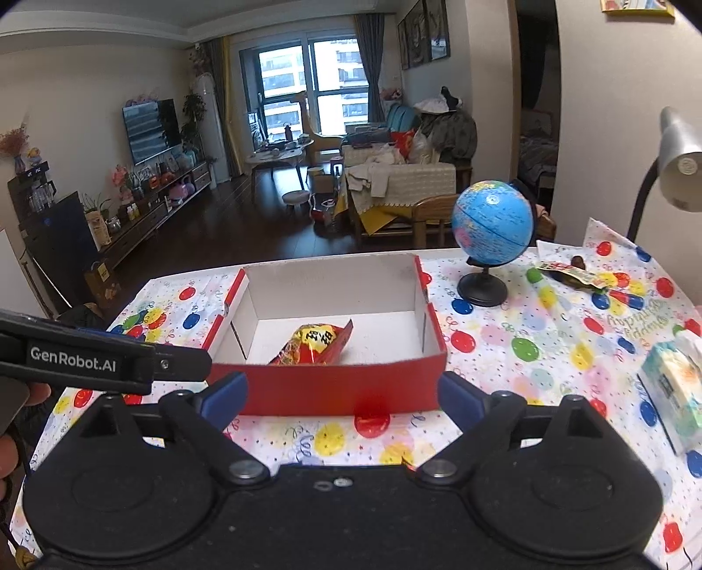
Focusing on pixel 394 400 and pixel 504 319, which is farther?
pixel 504 319

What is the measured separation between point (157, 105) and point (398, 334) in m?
4.223

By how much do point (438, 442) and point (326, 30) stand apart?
5169 millimetres

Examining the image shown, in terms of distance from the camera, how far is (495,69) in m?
1.525

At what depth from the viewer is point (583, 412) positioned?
2.79 inches

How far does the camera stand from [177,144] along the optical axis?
3562mm

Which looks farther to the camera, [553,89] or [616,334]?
[553,89]

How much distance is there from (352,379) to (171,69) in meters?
4.843

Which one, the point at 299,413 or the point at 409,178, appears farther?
the point at 409,178

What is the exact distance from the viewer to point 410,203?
201.1 centimetres

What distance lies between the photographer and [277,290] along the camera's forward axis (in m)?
0.523

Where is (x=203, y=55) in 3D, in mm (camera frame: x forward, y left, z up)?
(3409, 2044, 3515)

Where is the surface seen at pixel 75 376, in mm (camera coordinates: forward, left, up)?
(84, 95, -27)

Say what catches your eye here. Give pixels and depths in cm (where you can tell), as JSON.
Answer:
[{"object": "small blue globe", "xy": [492, 223], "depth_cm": 43.4}, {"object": "pale tissue pack", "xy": [671, 394]}]

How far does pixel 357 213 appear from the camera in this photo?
2094mm

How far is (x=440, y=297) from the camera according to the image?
1.835 ft

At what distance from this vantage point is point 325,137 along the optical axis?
4.181 m

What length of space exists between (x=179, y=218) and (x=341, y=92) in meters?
2.946
